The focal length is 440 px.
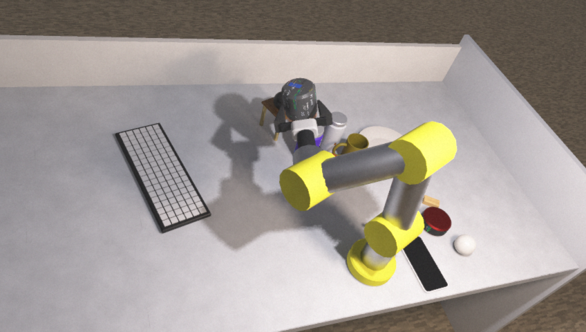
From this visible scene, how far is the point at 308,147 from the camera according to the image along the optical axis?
37.33 inches

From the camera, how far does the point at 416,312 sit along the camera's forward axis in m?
1.879

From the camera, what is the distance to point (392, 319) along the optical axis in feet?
6.019

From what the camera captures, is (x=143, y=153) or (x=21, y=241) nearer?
(x=21, y=241)

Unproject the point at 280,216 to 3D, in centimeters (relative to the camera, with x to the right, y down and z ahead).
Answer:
(-3.3, 13.6, 120.0)

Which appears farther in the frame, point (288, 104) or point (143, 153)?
point (143, 153)

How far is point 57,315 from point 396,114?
120.9 centimetres

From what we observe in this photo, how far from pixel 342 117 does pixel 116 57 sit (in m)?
0.700

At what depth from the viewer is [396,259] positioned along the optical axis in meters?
1.185

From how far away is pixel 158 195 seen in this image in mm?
1143

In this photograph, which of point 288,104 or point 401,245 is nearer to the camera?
point 401,245

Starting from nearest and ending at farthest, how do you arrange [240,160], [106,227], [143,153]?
[106,227]
[143,153]
[240,160]

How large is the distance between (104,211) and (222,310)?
1.279 ft

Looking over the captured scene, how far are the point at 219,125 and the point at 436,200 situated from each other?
0.704 m

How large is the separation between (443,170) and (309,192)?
2.465 ft

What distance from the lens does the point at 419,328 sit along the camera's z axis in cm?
183.1

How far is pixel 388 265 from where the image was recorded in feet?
3.691

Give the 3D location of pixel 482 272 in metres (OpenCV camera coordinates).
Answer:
(0.522, 0.294, 1.217)

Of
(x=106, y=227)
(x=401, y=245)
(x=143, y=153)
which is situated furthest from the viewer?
(x=143, y=153)

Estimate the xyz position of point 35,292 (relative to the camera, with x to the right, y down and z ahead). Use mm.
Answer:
(-546, 269, 936)

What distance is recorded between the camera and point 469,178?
4.782ft

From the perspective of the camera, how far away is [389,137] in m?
1.497

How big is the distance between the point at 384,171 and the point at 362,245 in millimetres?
343
